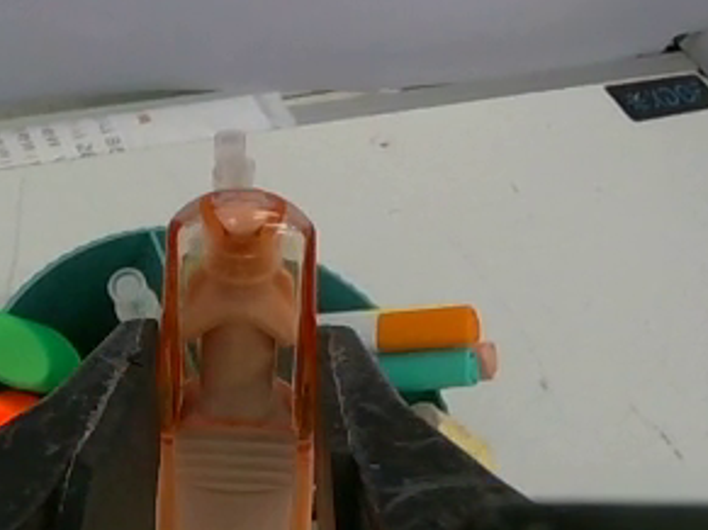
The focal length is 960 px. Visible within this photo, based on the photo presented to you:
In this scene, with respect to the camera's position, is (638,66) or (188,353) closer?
(188,353)

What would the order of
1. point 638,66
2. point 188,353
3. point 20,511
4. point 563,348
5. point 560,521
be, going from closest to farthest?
1. point 560,521
2. point 20,511
3. point 188,353
4. point 563,348
5. point 638,66

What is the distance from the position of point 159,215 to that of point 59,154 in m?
0.06

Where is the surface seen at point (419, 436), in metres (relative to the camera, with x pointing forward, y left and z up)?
(0.098, -0.007, -0.017)

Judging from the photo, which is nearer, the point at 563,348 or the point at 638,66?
the point at 563,348

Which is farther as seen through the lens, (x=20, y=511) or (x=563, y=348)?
(x=563, y=348)

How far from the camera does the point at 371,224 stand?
0.49 metres

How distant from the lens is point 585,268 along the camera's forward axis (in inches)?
21.03

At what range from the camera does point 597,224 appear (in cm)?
56.2

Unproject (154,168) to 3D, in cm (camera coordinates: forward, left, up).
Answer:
(45.3, 9.6, 4.6)

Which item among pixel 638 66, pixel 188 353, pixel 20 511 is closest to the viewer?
pixel 20 511

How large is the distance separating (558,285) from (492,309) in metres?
0.05

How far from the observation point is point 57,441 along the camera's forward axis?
0.09 m

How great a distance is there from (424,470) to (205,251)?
0.163 ft

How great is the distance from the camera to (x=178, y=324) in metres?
0.13

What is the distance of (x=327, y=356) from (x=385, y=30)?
1.519ft

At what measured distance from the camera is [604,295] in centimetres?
52.6

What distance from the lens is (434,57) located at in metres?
0.61

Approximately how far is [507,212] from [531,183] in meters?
0.04

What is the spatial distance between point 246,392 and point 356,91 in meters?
0.46

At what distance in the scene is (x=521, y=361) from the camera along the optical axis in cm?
47.1

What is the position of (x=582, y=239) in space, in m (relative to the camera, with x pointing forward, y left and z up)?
(0.549, -0.127, 0.015)

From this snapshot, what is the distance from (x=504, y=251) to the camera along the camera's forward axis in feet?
1.69
